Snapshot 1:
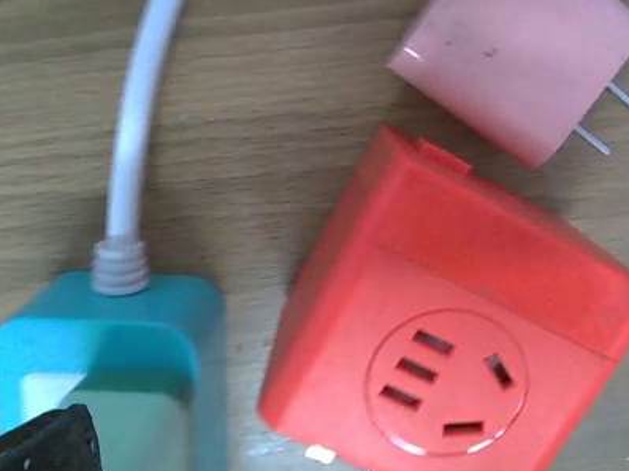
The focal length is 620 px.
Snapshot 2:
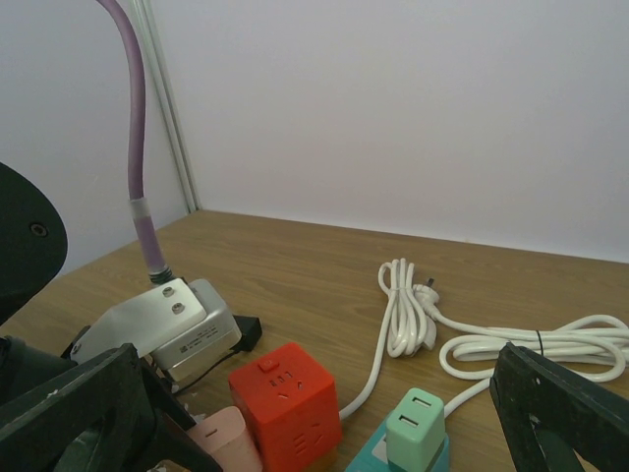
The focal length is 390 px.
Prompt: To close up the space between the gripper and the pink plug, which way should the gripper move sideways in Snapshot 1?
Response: right

